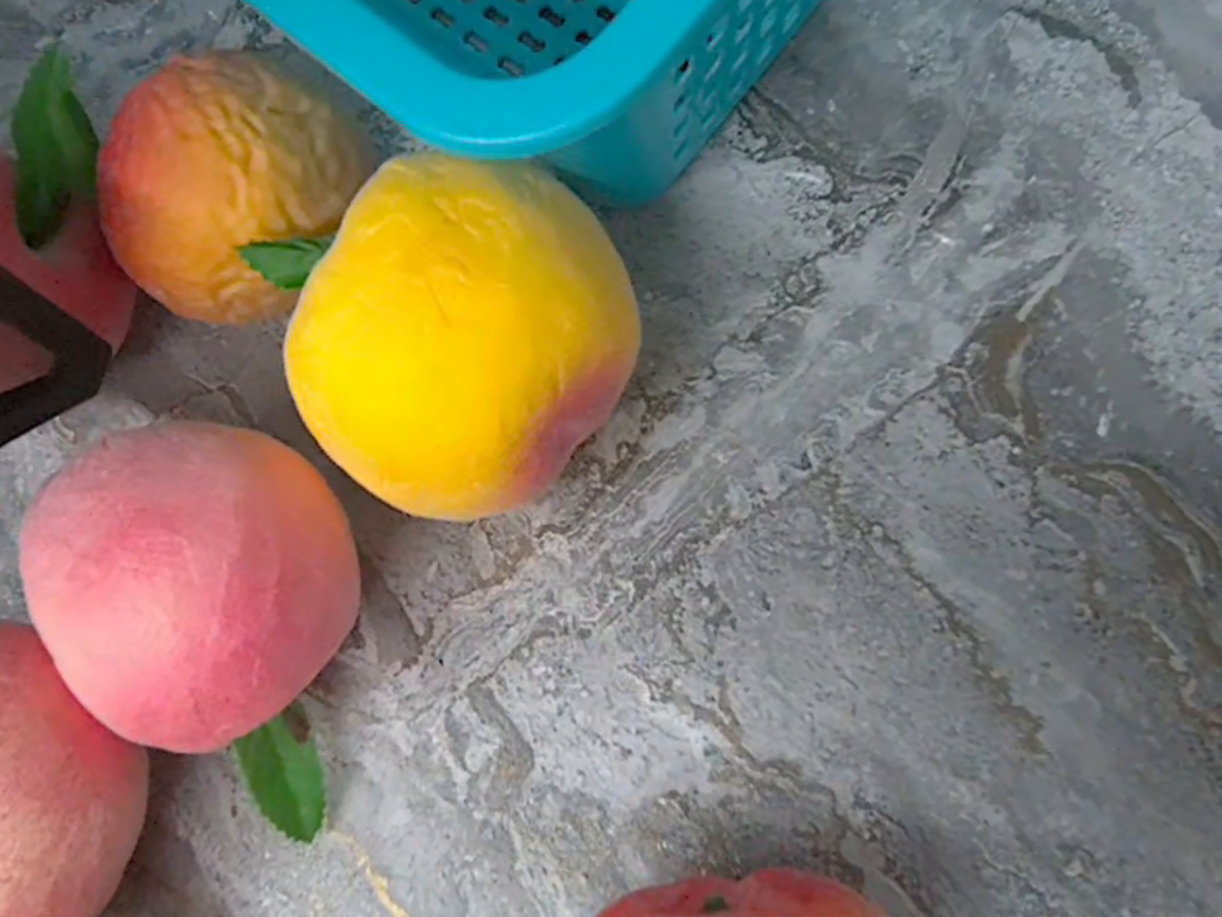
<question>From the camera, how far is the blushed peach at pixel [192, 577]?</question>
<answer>roughly 23 cm</answer>
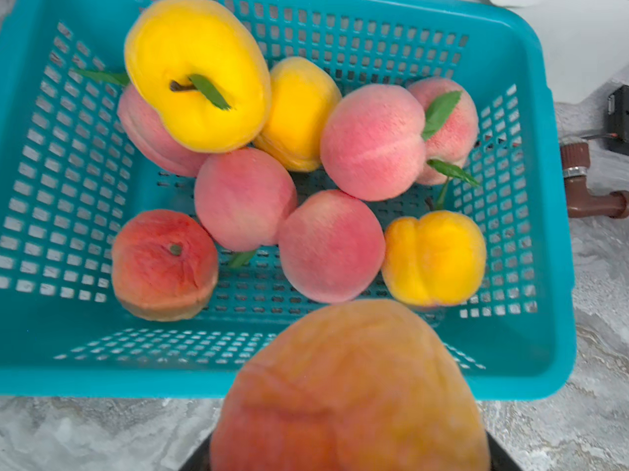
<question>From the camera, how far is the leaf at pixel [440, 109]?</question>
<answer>roughly 24 cm</answer>
